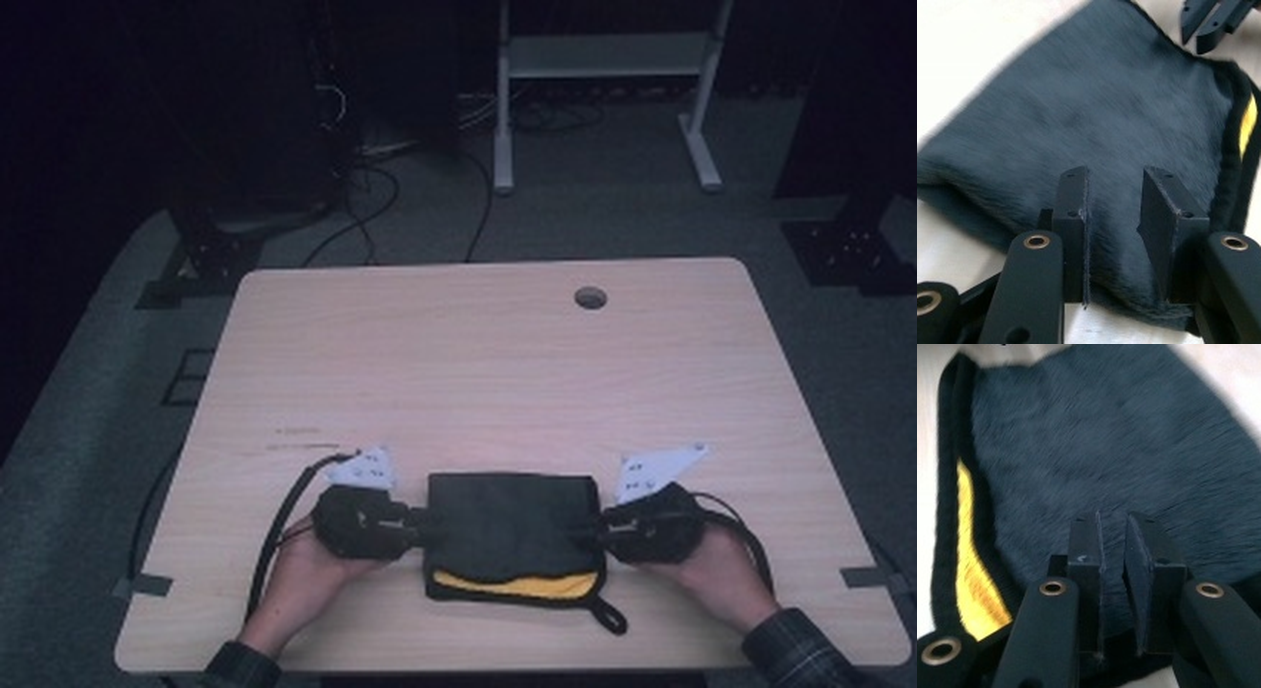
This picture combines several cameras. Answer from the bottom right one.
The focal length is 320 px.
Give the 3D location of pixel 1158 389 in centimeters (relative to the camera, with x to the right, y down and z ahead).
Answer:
(4.0, -7.4, 18.6)

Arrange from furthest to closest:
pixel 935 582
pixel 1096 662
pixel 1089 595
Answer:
pixel 935 582 > pixel 1096 662 > pixel 1089 595

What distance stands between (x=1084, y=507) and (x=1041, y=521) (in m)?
0.020

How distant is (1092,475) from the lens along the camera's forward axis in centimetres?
16.0

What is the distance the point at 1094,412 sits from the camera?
0.181 meters

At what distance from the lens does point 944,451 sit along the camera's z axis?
0.590ft

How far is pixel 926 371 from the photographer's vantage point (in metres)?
0.233

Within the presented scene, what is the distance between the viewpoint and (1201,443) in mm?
163

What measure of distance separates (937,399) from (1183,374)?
0.162 m

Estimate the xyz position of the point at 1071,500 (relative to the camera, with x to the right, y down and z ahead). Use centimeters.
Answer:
(-0.8, -0.7, 14.9)

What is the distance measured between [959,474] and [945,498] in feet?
0.046

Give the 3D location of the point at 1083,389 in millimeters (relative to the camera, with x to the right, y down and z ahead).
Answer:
(-4, -76, 190)

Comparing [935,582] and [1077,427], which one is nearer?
[935,582]

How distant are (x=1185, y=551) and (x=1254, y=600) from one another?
2.8 cm

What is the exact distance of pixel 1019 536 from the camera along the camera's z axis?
13.8 centimetres

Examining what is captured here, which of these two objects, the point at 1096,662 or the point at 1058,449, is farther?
the point at 1058,449

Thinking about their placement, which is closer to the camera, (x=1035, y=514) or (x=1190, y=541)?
(x=1190, y=541)

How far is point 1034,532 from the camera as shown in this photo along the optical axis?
13.9 cm

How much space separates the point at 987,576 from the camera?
12.0cm

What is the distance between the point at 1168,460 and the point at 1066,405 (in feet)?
0.225

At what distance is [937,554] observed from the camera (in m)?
0.151

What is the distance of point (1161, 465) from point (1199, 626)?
0.109 m

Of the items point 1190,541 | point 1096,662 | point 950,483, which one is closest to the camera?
point 1096,662
